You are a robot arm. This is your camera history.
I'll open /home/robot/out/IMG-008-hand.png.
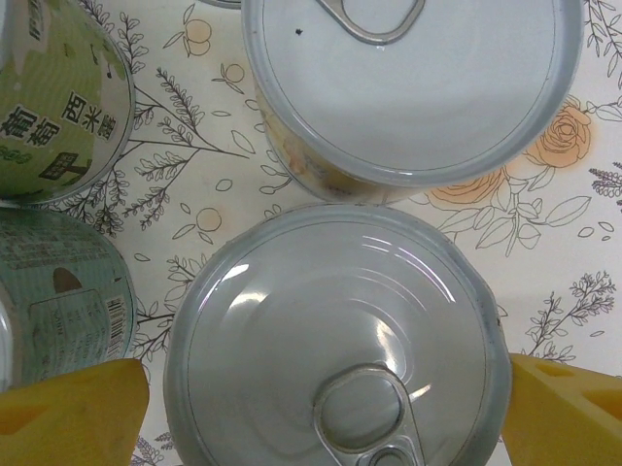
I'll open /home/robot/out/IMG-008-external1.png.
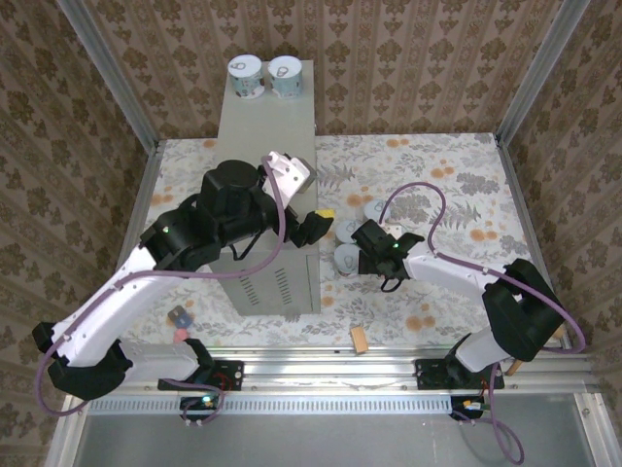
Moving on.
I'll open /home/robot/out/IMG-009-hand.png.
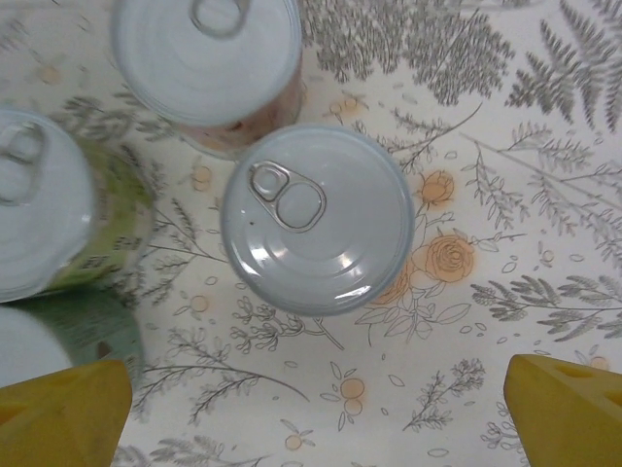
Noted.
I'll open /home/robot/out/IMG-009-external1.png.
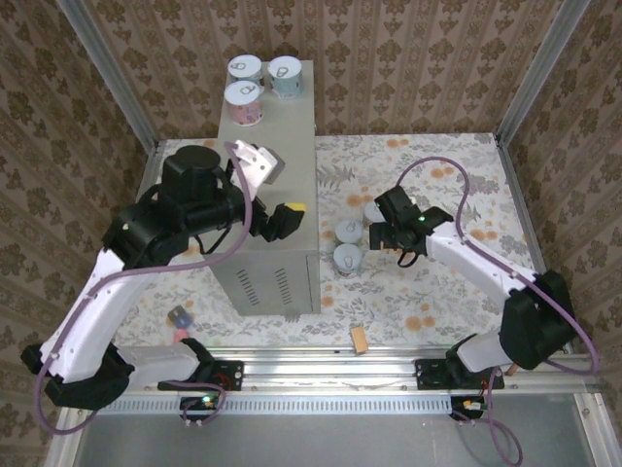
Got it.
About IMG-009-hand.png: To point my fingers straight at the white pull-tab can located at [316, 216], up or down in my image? up
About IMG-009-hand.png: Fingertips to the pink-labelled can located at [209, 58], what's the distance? 124 mm
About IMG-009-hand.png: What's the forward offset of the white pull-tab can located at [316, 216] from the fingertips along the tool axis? 66 mm
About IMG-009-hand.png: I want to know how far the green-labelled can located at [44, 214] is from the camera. 142 mm
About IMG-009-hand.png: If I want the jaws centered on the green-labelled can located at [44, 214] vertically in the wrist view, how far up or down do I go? up: 18 mm
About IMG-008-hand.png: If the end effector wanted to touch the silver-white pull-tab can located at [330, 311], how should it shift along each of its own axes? right: 2 mm; up: 23 mm; back: 4 mm
